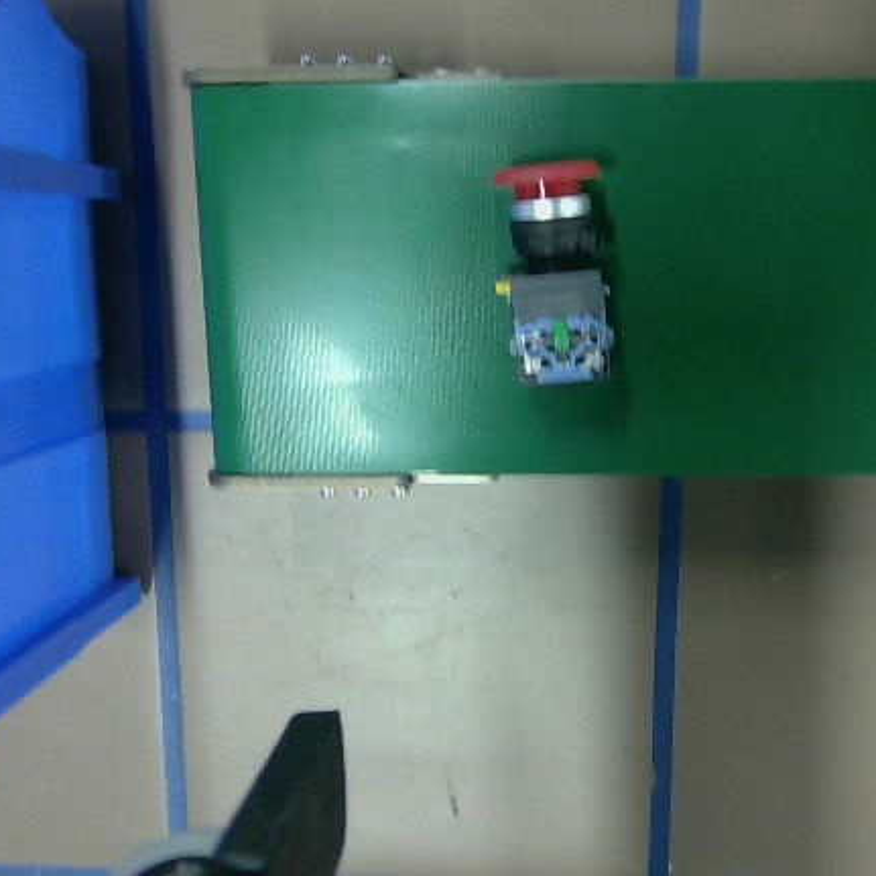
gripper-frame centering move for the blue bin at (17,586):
Left 228 mm / down 41 mm
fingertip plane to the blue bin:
201 mm
